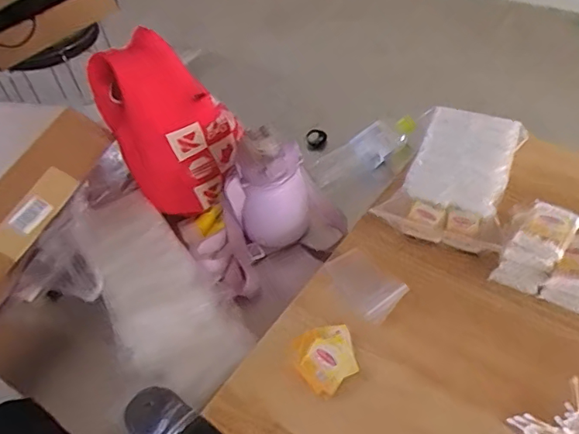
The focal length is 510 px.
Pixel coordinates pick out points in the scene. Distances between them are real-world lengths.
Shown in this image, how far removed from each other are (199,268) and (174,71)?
0.278m

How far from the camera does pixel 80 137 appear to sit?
0.754 m

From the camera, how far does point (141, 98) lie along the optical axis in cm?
69.2

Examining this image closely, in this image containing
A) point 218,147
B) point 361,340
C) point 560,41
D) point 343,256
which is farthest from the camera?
point 560,41

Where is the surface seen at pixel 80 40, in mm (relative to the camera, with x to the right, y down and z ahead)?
(-470, -397, 1153)

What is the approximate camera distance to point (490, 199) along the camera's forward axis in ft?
2.161

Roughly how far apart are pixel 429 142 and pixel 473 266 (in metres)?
0.190

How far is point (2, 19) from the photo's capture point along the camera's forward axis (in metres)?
1.148

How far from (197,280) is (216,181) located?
0.171 meters

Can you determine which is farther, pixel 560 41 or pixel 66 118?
pixel 560 41

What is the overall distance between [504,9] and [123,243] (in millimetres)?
1926

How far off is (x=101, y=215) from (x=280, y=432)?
421mm

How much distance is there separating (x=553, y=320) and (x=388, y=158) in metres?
0.364

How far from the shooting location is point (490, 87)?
2.133 m

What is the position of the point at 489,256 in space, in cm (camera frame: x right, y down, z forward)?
(26.3, 5.2, 67.2)

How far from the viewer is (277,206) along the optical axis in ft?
2.443

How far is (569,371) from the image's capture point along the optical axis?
0.582 meters

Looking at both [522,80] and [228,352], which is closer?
[228,352]

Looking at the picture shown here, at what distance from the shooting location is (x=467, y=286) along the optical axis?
65.6 centimetres

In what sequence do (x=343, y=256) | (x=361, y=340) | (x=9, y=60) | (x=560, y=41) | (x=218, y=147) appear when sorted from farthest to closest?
1. (x=560, y=41)
2. (x=9, y=60)
3. (x=218, y=147)
4. (x=343, y=256)
5. (x=361, y=340)

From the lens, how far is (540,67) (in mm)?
2073

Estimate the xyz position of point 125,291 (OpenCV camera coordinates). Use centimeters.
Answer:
(-21.7, 9.8, 67.9)
